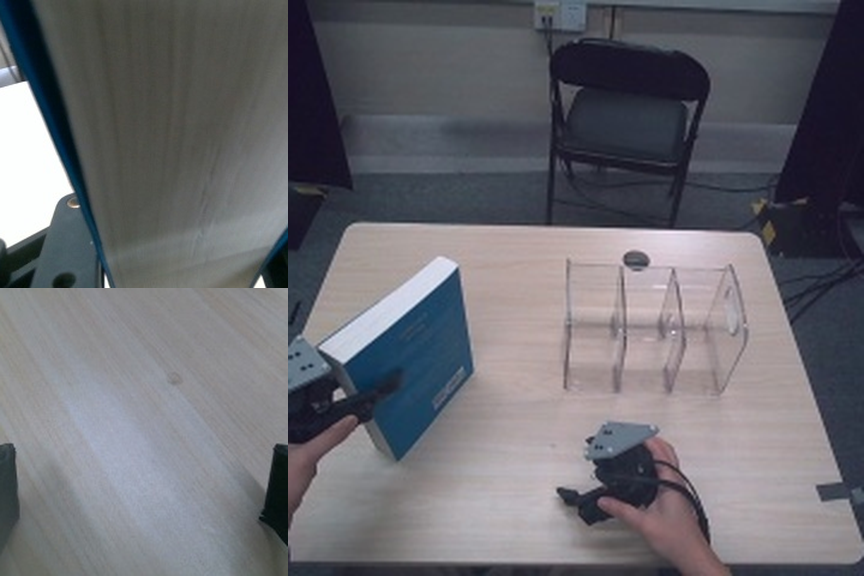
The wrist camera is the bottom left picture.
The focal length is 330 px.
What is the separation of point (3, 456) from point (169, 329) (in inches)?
3.72

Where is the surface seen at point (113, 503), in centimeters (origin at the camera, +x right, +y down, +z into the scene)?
(-1.0, 2.3, 10.4)

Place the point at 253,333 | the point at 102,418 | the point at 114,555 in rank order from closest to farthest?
the point at 114,555
the point at 102,418
the point at 253,333

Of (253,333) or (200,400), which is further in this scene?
(253,333)

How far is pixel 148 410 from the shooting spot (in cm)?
12.3

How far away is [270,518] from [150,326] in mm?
91

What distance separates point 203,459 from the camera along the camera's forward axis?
114mm

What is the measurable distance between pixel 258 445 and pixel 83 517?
0.212ft

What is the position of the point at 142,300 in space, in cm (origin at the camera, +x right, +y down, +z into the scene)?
(-0.1, -6.0, 15.4)

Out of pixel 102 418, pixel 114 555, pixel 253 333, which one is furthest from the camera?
pixel 253 333

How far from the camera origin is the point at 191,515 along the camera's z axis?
104 mm

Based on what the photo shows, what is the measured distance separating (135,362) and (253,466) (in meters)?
0.06

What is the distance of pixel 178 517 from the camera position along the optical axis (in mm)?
103

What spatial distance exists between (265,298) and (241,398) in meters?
0.06

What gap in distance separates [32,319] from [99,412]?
5.9 cm

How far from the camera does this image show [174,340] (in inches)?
5.60

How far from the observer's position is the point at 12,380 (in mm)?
126

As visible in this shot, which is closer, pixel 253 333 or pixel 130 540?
pixel 130 540

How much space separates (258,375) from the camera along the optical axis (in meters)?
0.14

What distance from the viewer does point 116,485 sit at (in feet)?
0.35

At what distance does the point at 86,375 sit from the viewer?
0.13 m

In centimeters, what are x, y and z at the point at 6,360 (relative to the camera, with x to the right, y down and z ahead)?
(-5.6, -2.9, 13.1)

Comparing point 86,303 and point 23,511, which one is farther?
point 86,303
